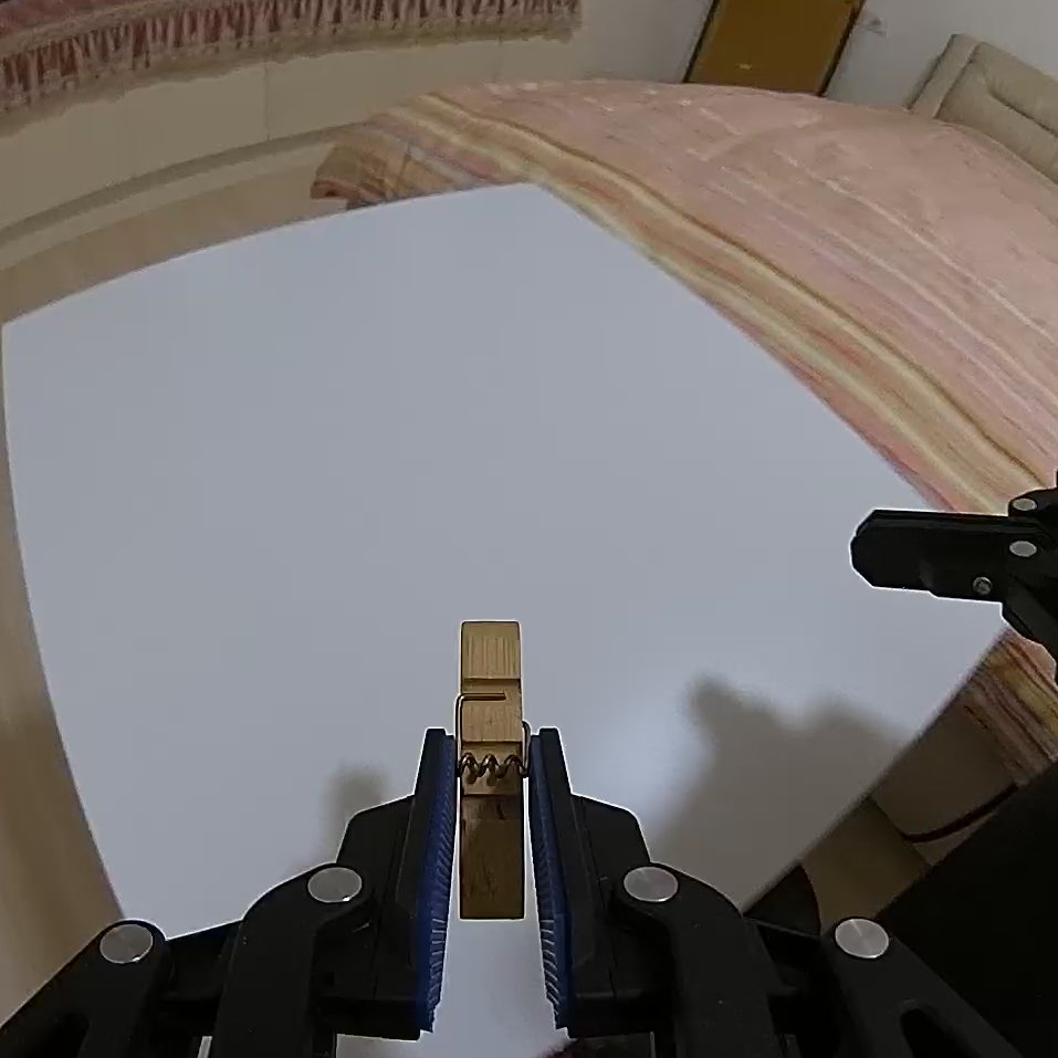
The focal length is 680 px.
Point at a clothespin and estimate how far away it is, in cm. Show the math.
Location: (490, 724)
Opposite edges: (490, 621), (490, 919)
Size in pixels = 919 − 621 = 298 px
Real size ≈ 5.8 cm
Distance from the camera = focal length × real size ÷ size in pixels = 680 × 5.8 ÷ 298 = 13.2 cm
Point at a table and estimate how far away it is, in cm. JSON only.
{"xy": [320, 503], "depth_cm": 22.7}
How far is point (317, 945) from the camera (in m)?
0.068
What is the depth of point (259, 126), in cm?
127.4
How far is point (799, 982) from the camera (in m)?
0.066
